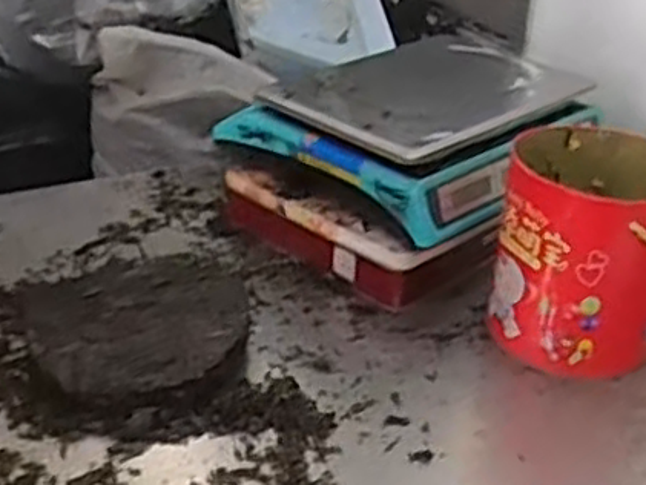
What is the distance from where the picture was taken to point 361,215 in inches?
37.77

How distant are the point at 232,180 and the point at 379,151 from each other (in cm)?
23.3

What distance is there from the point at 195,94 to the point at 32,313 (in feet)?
1.457

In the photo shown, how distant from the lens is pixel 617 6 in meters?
1.226

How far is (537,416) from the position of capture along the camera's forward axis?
778 millimetres

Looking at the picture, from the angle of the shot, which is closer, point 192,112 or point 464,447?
point 464,447

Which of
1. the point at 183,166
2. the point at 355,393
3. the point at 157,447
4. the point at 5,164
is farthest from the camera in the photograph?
the point at 5,164

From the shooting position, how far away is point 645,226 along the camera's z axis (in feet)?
2.464

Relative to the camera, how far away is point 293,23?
4.523ft

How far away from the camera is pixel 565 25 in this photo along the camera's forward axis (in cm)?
130.7

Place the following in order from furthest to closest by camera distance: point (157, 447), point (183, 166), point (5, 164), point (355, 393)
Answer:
point (5, 164)
point (183, 166)
point (355, 393)
point (157, 447)

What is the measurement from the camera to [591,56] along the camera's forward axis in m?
1.294

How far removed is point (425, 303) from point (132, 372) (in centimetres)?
31.3

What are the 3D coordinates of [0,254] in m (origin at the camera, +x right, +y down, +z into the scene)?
(-0.346, 0.012, 0.991)

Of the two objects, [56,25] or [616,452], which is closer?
[616,452]

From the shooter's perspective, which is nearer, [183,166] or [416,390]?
[416,390]

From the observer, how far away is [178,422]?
0.751 meters

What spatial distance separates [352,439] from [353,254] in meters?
0.233

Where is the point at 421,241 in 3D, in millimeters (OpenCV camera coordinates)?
(96, -1, 885)

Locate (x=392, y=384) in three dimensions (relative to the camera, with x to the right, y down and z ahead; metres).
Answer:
(0.062, 0.128, 0.822)

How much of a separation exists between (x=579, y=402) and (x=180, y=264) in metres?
0.409

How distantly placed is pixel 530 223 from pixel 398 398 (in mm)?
194

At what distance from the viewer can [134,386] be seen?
763 millimetres
